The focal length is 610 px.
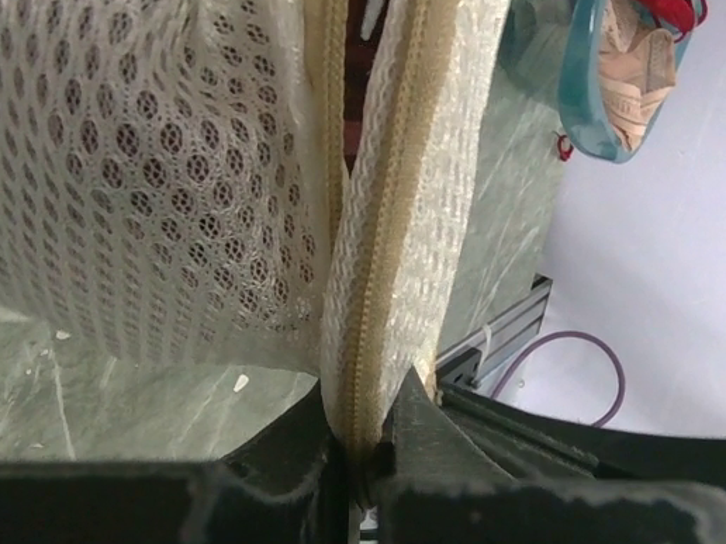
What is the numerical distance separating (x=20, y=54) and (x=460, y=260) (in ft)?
1.339

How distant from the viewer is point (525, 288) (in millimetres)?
650

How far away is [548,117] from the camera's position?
522mm

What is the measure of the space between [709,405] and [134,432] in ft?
1.939

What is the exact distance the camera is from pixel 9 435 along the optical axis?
22.1 cm

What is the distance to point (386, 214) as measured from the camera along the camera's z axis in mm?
84

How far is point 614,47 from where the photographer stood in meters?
0.404

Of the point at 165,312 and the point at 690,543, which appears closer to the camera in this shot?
the point at 690,543

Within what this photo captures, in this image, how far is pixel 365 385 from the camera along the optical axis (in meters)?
0.093

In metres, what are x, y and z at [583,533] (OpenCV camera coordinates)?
(0.012, 0.014, 0.031)

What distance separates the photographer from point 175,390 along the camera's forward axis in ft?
0.916

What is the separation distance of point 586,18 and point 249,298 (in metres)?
0.261

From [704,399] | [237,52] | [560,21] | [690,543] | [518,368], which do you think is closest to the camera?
[690,543]

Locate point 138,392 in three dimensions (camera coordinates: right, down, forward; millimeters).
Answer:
(-95, 51, 262)

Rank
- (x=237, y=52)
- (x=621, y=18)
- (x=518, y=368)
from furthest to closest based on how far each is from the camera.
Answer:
(x=518, y=368) > (x=621, y=18) > (x=237, y=52)

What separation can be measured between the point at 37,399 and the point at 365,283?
0.187 meters

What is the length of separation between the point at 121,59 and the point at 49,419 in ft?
0.592

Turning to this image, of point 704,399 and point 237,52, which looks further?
point 704,399

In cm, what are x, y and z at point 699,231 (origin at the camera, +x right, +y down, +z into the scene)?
(33.9, -4.1, 58.7)

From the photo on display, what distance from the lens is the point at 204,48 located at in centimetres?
9.6

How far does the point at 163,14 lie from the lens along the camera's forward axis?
95 millimetres

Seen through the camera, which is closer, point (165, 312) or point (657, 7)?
point (165, 312)
